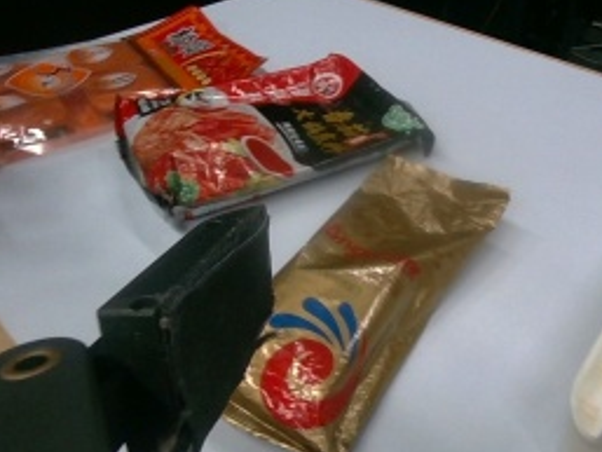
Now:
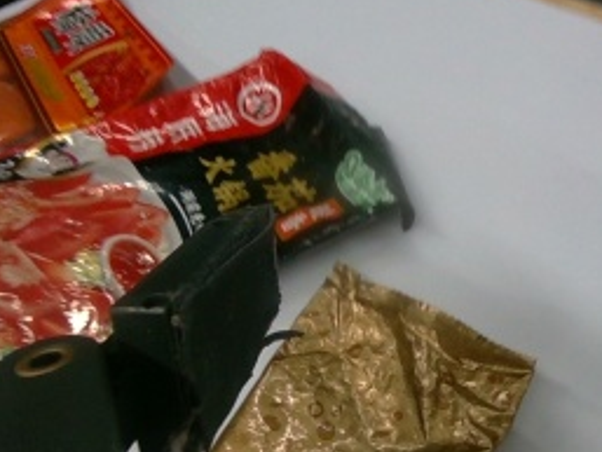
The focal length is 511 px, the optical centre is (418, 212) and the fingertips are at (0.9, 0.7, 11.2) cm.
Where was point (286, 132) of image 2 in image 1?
[345, 101]
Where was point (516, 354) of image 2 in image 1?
[499, 192]
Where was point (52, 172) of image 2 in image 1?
[198, 105]
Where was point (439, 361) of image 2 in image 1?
[452, 203]
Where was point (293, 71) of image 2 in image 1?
[352, 66]
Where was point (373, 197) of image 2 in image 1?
[410, 126]
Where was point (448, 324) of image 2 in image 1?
[458, 184]
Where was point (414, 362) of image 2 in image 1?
[438, 203]
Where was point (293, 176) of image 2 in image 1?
[353, 122]
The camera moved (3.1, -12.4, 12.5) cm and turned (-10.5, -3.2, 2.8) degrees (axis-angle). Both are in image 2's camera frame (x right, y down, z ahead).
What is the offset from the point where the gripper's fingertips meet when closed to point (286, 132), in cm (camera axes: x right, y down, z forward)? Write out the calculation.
Match in image 1: (345, 101)
Lens distortion: small
Without the rotation = (345, 101) rotated by (10.5, 3.2, -2.8) degrees = (363, 2)
Shift in y = 2 - 132 = -130 px
Pixels from centre = 2 - 212 = -210 px
Depth = (focal length * move down - pixels from centre * move ahead) / shift = (511 * (-12.4) - (-210) * 12.5) / (-130) = (-6336.4 - (-2625)) / (-130) = -3711.4 / (-130) = 28.5 cm
Right of the camera = (x - centre x) * depth / focal length = (286 - 418) * 28.5 / 511 = -7.4 cm
Down from the camera = (y - centre y) * depth / focal length = (132 - 212) * 28.5 / 511 = -4.5 cm
From the fingertips = (right, down, depth) - fingertips = (-7.4, -4.5, 28.5) - (0.9, 0.7, 11.2) = (-8.3, -5.2, 17.3) cm
Between the fingers? no
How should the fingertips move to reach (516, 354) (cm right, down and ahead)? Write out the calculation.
Match in image 1: (499, 192)
Lens distortion: small
Without the rotation = (499, 192) rotated by (10.5, 3.2, -2.8) degrees = (528, 91)
Shift in y = 91 - 354 = -263 px
Pixels from centre = 91 - 212 = -121 px
Depth = (focal length * move down - pixels from centre * move ahead) / shift = (511 * (-12.4) - (-121) * 12.5) / (-263) = (-6336.4 - (-1512.5)) / (-263) = -4823.9 / (-263) = 18.3 cm
Right of the camera = (x - centre x) * depth / focal length = (516 - 418) * 18.3 / 511 = 3.5 cm
Down from the camera = (y - centre y) * depth / focal length = (354 - 212) * 18.3 / 511 = 5.1 cm
From the fingertips = (right, down, depth) - fingertips = (3.5, 5.1, 18.3) - (0.9, 0.7, 11.2) = (2.6, 4.4, 7.1) cm
Between the fingers? no
